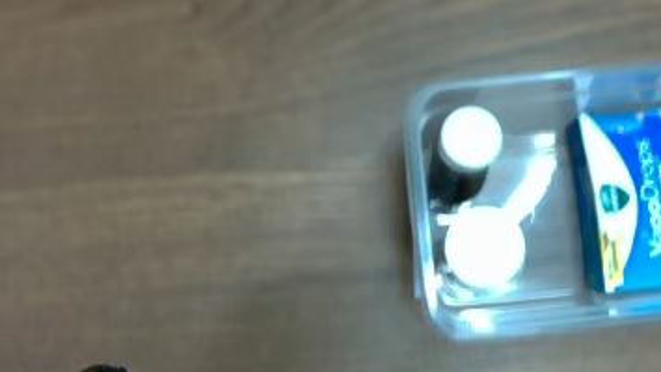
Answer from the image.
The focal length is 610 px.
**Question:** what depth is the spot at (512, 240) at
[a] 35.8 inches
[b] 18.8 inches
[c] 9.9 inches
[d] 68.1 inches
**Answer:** [c]

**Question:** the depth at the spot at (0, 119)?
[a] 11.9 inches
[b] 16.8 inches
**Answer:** [b]

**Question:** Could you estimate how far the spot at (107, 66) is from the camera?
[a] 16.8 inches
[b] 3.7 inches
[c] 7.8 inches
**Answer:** [a]

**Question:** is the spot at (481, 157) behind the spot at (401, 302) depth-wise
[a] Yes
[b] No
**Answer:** [b]

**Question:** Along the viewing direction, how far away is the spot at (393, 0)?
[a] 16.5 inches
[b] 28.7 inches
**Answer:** [a]

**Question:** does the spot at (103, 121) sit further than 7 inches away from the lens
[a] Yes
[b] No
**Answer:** [a]

